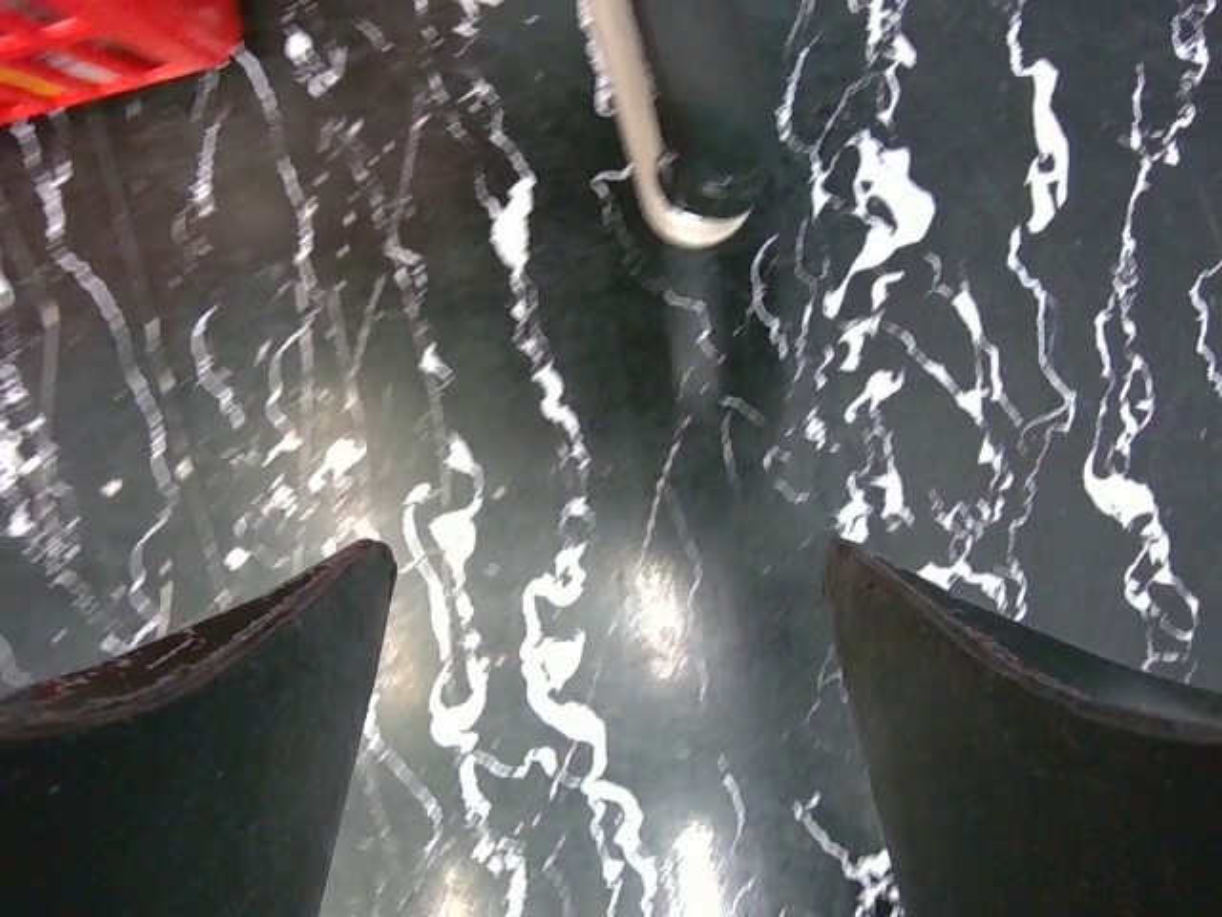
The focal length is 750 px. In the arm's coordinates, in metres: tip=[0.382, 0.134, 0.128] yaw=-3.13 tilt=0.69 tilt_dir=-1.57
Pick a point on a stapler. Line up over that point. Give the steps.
Stapler: at (634, 106)
Spot straight below the gripper: (612, 461)
Error right in the image: about 0.008 m
Error up in the image: about 0.113 m
Image right, in the arm's axes = (cos(yaw), sin(yaw)) = (cos(-3.13), sin(-3.13)) = (-1.000, -0.012)
Image up, in the arm's axes = (-sin(yaw), cos(yaw)) = (0.012, -1.000)
Move = error right * image right + error up * image up = 0.008 * (-1.000, -0.012) + 0.113 * (0.012, -1.000) = (-0.007, -0.113) m
Target = tip + move = (0.382, 0.134) + (-0.007, -0.113) = (0.375, 0.021) m
Length of the move = sqrt((-0.007)^2 + (-0.113)^2) = 0.113 m
Lined up to begin with (within 0.02 m)? 0.113 >= 0.02, so no
